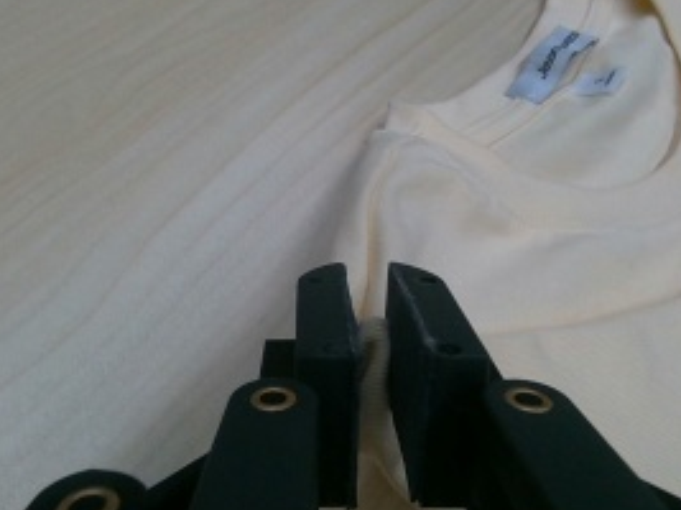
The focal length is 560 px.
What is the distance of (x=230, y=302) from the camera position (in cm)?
15.5

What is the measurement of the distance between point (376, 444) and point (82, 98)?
0.159 m

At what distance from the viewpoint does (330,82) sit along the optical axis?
20.3 centimetres

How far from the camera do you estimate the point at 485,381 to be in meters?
0.077

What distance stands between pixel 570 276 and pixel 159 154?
0.442 ft

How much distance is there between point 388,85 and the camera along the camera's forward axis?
0.677 feet

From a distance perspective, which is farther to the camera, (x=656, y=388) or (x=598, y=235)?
(x=598, y=235)

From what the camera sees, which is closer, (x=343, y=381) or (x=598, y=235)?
(x=343, y=381)

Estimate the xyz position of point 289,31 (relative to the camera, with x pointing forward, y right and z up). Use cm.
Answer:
(21.6, -2.0, 8.6)

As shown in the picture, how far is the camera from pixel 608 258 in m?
0.176

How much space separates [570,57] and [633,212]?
77 mm

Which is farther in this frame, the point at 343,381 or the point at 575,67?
the point at 575,67

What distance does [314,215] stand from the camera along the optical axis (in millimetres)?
173

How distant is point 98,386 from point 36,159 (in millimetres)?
81

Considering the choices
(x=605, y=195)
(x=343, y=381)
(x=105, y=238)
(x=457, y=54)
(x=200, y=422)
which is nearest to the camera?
(x=343, y=381)

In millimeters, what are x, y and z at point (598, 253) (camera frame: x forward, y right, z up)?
(176, 80, 0)

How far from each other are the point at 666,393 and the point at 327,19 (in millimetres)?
175

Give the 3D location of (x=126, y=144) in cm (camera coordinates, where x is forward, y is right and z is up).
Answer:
(18.0, -7.0, 3.6)

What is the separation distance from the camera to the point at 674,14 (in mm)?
249

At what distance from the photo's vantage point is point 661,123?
0.215 metres

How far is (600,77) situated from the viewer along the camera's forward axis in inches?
8.80

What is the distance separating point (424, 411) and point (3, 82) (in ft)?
0.617

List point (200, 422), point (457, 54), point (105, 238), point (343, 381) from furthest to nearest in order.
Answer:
point (457, 54)
point (105, 238)
point (200, 422)
point (343, 381)
